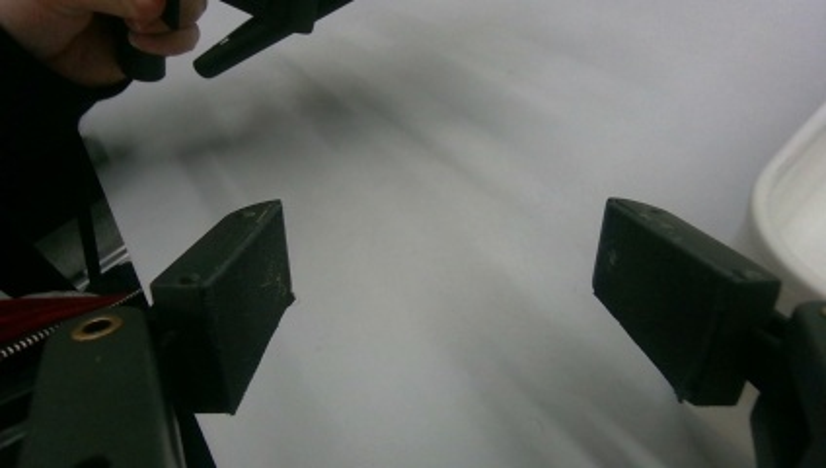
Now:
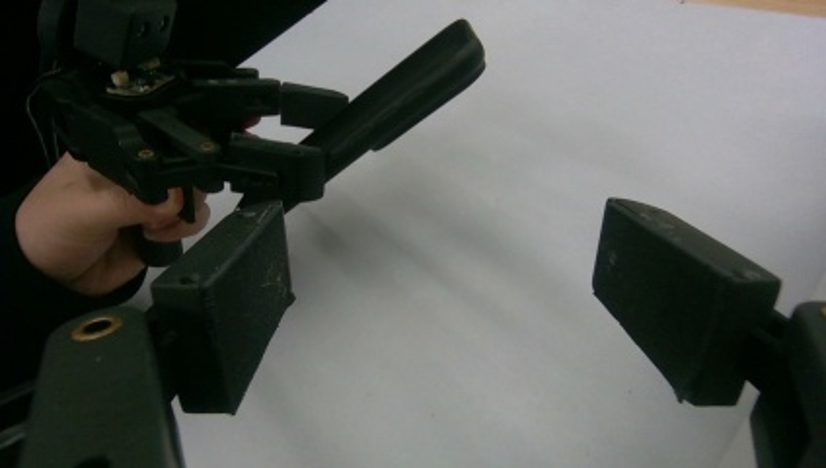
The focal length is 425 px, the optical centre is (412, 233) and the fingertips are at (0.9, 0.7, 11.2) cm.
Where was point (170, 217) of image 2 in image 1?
[154, 18]
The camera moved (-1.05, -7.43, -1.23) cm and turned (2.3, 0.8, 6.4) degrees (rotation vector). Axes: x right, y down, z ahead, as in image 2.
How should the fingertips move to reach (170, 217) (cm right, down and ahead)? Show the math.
In image 1: (154, 18)
Lens distortion: small
With the camera's turn undone = (154, 18) rotated by (-2.3, -0.8, -6.4) degrees = (129, 67)
Disparity in y = 67 - 217 = -150 px
Pixels from centre = 67 - 233 = -166 px
Depth = (focal length * move down - pixels from centre * move ahead) / disparity = (425 * (-7.43) - (-166) * (-1.23)) / (-150) = (-3157.75 - 204.18) / (-150) = -3361.93 / (-150) = 22.4 cm
Right of the camera ≈ -12.9 cm
Down from the camera ≈ -0.9 cm
Offset = (right, down, depth) - fingertips = (-12.9, -0.9, 22.4) - (0.9, 0.7, 11.2) = (-13.8, -1.6, 11.2) cm
If I closed now, would that point be between the fingertips? no
